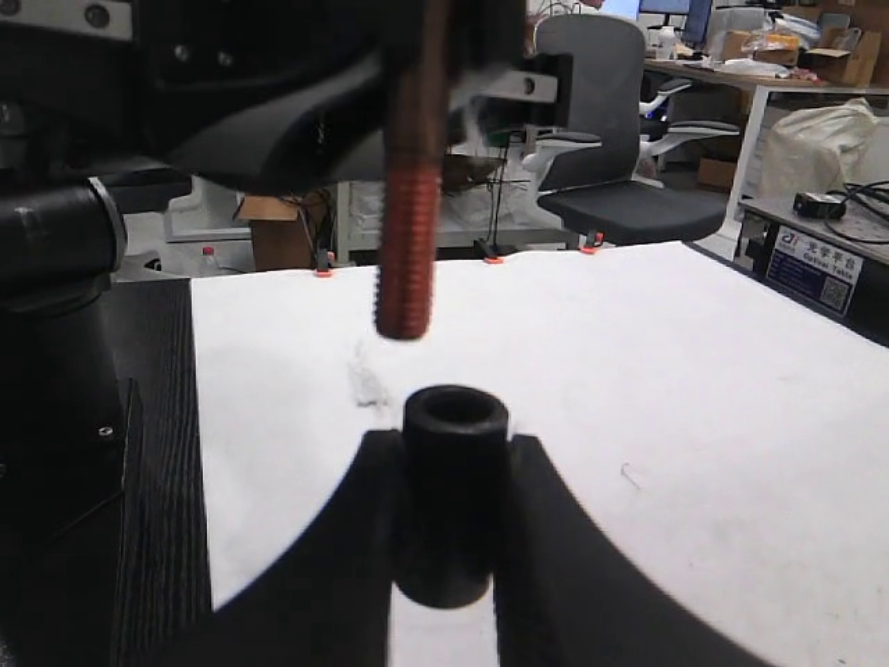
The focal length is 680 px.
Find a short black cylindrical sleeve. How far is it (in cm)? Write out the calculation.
Location: (447, 542)
Opposite edges: (442, 609), (461, 386)
Size in the image = sqrt((461 - 442)^2 + (609 - 386)^2) = 224 px
Physical size ≈ 3.7 cm
Depth = focal length * physical size / size in the image = 680 * 3.7 / 224 = 11.2 cm
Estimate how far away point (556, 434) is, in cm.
46.6
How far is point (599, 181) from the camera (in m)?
2.35
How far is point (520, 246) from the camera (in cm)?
264.9
